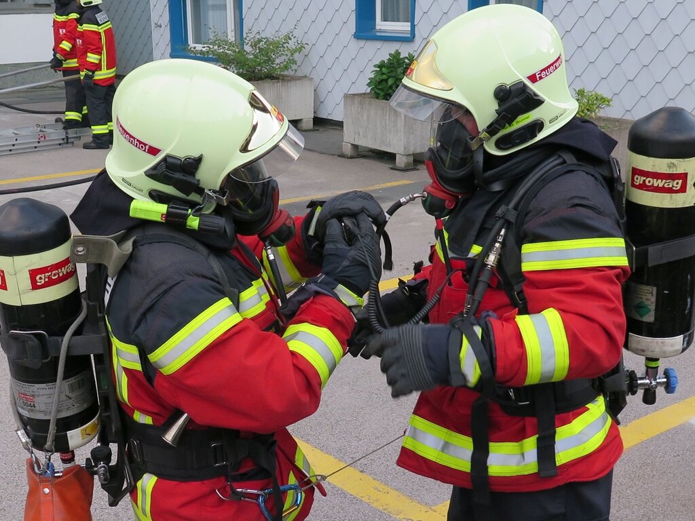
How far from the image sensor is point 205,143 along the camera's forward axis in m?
1.84

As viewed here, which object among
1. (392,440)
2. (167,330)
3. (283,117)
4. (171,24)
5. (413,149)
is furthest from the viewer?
(171,24)

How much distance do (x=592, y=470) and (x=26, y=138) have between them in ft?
29.9

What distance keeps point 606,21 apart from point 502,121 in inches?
249

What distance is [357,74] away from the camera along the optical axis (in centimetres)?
1001

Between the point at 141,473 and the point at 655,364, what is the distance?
1.46 m

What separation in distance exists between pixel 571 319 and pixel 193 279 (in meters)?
0.83

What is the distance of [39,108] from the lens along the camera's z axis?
12.9m

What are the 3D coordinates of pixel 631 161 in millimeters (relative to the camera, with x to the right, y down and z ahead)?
(751, -261, 2105)

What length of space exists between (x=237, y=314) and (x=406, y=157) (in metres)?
6.82

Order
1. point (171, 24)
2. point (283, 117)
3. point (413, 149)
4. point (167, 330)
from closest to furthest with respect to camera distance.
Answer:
point (167, 330) < point (283, 117) < point (413, 149) < point (171, 24)

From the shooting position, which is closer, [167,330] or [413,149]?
[167,330]

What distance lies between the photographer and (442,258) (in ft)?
7.12

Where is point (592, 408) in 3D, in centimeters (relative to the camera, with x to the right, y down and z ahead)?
(63, 38, 206)

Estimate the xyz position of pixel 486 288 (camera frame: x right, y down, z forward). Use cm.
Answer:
(33, 7, 190)

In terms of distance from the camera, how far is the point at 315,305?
1999 millimetres

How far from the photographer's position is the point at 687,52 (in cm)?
713

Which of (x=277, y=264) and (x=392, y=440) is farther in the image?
(x=392, y=440)

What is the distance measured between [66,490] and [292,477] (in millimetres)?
577

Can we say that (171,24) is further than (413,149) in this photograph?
Yes

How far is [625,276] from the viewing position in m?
1.84

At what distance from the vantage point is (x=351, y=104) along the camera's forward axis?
8.75m

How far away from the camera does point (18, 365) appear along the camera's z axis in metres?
1.97
